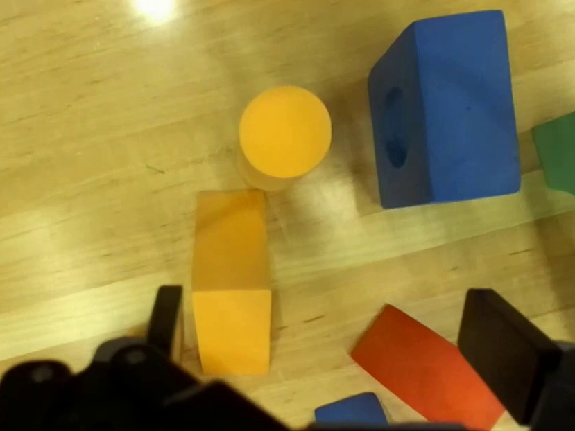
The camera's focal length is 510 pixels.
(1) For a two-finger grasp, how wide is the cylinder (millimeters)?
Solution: ~38 mm.
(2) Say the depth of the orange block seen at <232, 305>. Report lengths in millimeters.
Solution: ~241 mm.
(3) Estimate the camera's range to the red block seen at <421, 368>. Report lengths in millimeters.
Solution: ~247 mm.
